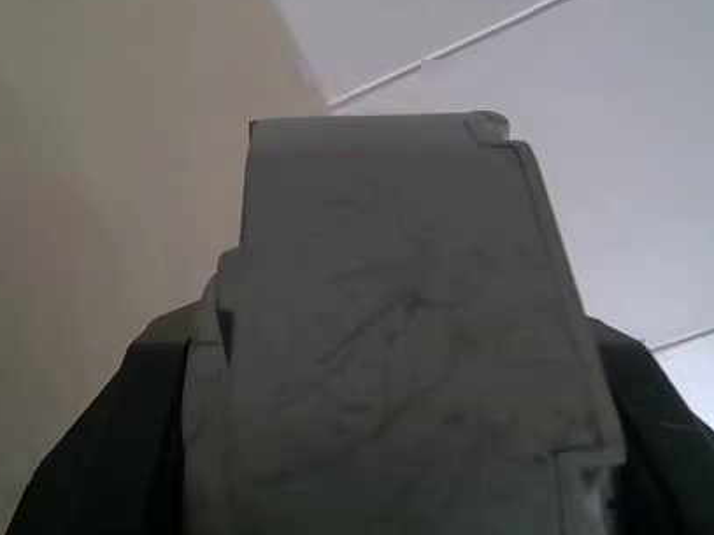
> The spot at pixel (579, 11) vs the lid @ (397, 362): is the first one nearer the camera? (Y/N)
N
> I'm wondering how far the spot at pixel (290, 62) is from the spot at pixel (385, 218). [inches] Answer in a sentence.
Measured in 3D, the distance from the spot at pixel (385, 218) to the spot at pixel (290, 62) is 20.7 inches.
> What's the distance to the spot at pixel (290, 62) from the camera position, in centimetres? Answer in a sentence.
The spot at pixel (290, 62) is at a depth of 57.5 centimetres.
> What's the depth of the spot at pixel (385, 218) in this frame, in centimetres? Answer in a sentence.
Along the camera's viewing axis, the spot at pixel (385, 218) is 8.0 centimetres out.
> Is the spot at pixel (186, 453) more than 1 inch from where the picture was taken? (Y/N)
Y
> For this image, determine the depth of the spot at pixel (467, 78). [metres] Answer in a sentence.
The camera sees the spot at pixel (467, 78) at a depth of 0.592 metres.
